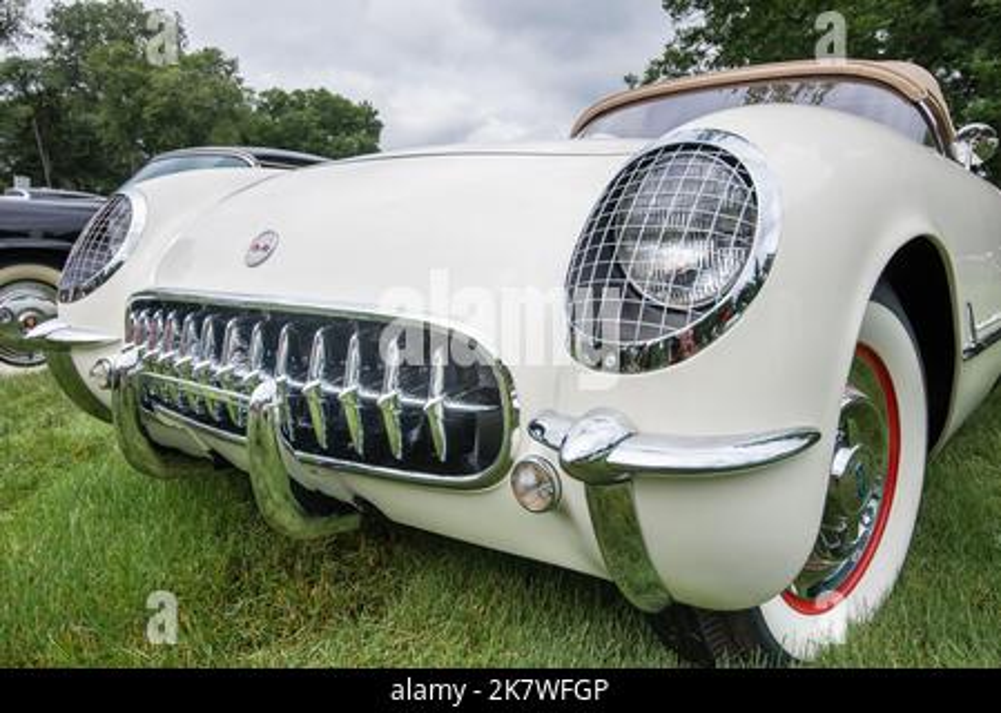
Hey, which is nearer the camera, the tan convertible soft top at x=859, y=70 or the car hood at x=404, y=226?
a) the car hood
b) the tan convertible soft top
a) the car hood
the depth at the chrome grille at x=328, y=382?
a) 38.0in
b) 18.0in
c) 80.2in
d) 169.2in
c) 80.2in
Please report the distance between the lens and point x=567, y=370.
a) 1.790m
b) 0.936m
a) 1.790m
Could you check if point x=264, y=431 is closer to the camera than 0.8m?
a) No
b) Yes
a) No
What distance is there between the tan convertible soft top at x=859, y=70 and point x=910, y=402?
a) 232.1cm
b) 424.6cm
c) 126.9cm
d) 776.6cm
c) 126.9cm
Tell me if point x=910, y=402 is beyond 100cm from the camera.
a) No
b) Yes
b) Yes
